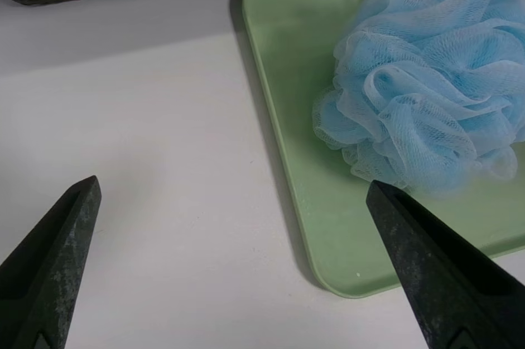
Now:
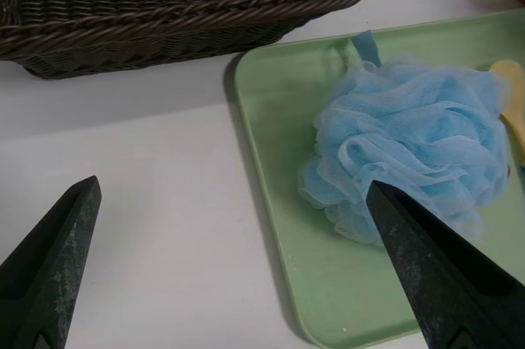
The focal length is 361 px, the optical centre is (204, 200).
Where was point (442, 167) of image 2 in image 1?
[483, 97]
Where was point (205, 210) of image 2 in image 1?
[212, 152]
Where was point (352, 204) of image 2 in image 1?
[375, 142]
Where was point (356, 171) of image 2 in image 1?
[383, 105]
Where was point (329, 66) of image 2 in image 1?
out of view
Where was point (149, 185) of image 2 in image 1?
[151, 126]
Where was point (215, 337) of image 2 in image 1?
[226, 284]
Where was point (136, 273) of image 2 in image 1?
[142, 221]
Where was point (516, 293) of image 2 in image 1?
on the gripper
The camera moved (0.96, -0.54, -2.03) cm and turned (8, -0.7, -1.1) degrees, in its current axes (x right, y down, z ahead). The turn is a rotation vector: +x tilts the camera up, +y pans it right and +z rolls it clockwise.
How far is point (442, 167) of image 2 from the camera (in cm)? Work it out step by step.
In image 1: (483, 97)
Lens distortion: small
With the camera's turn undone = (483, 97) rotated by (-8, 0.7, 1.1) degrees = (483, 154)
Shift in x = 483 - 442 = 41 px
Pixels from centre = 483 - 204 = 279 px
Depth = (focal length * move right - pixels from centre * move ahead) / shift = (361 * 0.96 - 279 * (-2.03)) / 41 = (346.56 - (-566.37)) / 41 = 912.93 / 41 = 22.3 cm
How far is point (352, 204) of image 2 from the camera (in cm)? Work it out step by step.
In image 1: (375, 142)
Lens distortion: small
With the camera's turn undone = (375, 142) rotated by (-8, 0.7, 1.1) degrees = (379, 196)
Shift in x = 379 - 352 = 27 px
Pixels from centre = 379 - 204 = 175 px
Depth = (focal length * move right - pixels from centre * move ahead) / shift = (361 * 0.96 - 175 * (-2.03)) / 27 = (346.56 - (-355.25)) / 27 = 701.81 / 27 = 26.0 cm
